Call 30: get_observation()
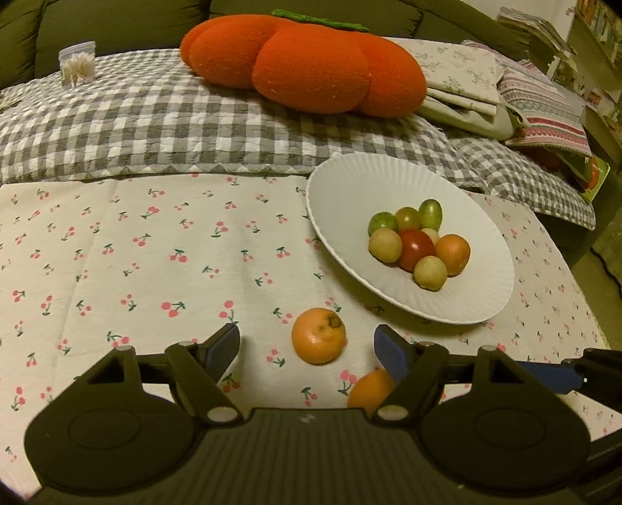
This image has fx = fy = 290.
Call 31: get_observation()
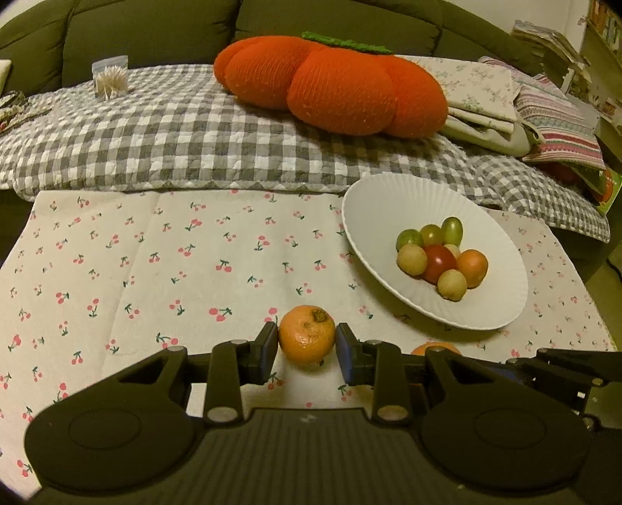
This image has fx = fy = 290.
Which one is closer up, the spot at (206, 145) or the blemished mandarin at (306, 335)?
the blemished mandarin at (306, 335)

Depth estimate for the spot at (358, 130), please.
around 309 mm

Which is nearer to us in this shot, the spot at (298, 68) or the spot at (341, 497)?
the spot at (341, 497)

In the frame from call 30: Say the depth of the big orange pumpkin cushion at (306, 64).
around 242 mm

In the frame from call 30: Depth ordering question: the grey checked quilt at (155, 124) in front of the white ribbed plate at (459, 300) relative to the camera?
nope

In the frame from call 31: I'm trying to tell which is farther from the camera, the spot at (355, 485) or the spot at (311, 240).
the spot at (311, 240)

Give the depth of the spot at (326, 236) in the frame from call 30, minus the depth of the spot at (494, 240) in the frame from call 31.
-83 mm

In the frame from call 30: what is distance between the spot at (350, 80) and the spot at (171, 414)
around 316 mm

